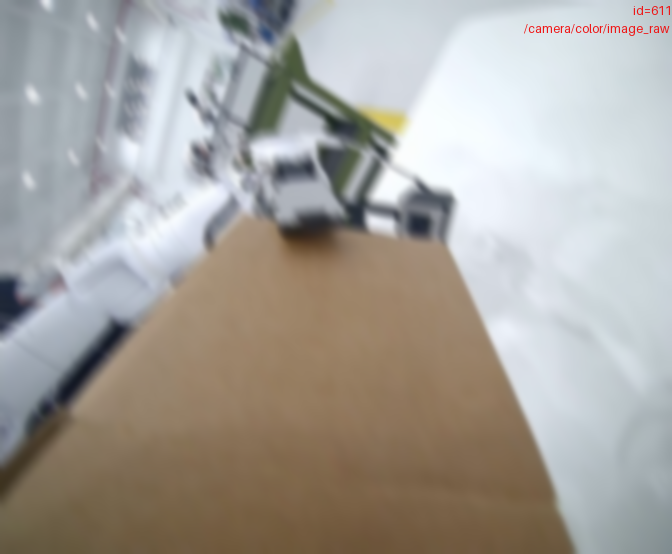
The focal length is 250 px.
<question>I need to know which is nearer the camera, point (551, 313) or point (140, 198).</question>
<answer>Point (551, 313).</answer>
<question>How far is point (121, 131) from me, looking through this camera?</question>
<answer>505 centimeters.</answer>
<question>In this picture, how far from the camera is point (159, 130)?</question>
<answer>512 centimeters.</answer>
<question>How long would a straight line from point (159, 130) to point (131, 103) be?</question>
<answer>76 centimeters.</answer>
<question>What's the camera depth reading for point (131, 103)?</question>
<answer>494 centimeters.</answer>
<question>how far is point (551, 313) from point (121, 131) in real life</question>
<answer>722 centimeters.</answer>
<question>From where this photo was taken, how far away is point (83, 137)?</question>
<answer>473 centimeters.</answer>
